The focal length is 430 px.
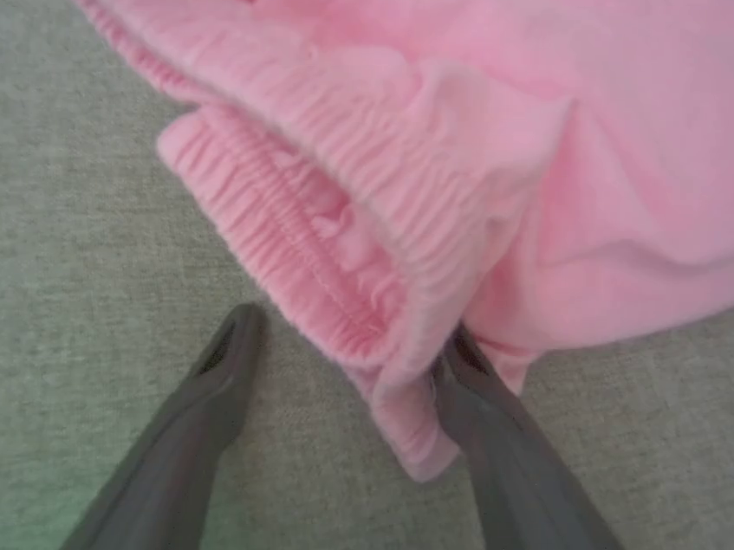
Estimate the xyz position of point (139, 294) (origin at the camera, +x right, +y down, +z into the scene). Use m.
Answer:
(-0.048, 0.004, 0.089)

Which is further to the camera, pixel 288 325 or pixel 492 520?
pixel 288 325

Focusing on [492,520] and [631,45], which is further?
[631,45]

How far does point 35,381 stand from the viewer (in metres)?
0.081

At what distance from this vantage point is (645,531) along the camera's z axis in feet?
0.313

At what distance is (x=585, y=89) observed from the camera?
10.8cm

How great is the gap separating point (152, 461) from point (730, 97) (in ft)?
0.557

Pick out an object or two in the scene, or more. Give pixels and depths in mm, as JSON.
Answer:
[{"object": "garment", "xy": [629, 126], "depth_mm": 109}]

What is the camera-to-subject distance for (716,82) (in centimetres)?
12.3

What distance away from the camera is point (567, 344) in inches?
4.09

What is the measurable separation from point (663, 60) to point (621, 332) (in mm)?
83

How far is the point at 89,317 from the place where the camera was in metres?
0.086

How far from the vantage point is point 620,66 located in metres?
0.116

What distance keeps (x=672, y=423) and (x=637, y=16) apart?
122 mm

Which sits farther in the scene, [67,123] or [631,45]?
[631,45]

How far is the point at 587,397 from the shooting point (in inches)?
3.98

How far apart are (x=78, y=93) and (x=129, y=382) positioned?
7.7 cm

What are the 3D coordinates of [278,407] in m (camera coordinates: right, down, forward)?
(-0.018, 0.027, 0.087)
